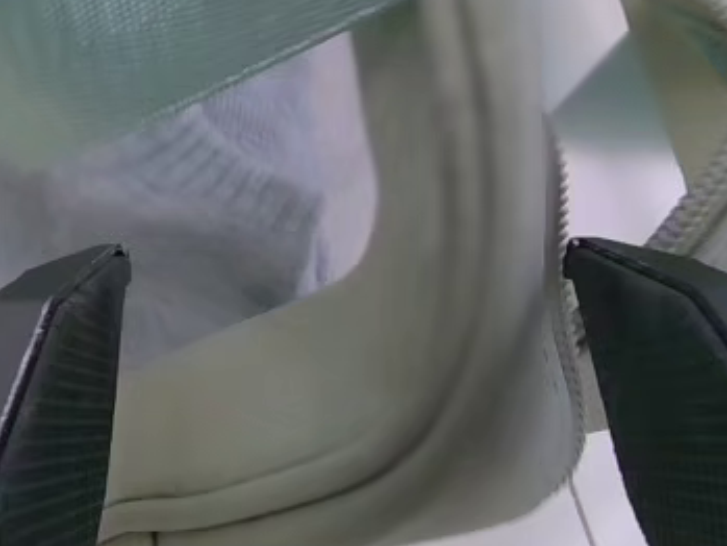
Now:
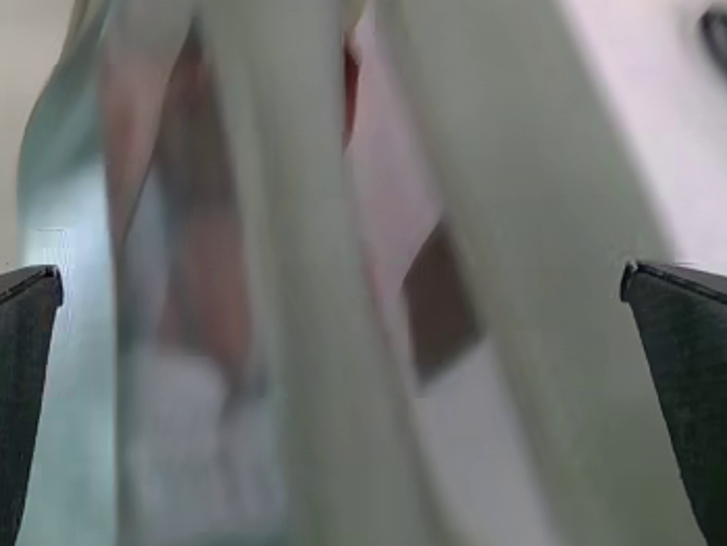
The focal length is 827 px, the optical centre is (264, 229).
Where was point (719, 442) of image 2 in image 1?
on the gripper
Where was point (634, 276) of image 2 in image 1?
on the gripper
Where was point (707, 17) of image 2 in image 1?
out of view
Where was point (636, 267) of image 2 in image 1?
on the gripper
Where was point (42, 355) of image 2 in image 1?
on the gripper
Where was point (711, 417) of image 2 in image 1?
on the gripper
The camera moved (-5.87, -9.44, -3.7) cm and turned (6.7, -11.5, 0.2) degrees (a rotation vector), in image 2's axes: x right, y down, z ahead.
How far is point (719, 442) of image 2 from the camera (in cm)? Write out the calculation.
Match in image 1: it moves with the camera, so can't triangulate
Depth by eye ~ 8.2 cm
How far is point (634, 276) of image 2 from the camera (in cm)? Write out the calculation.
Match in image 1: it moves with the camera, so can't triangulate
Depth by eye ~ 10.2 cm
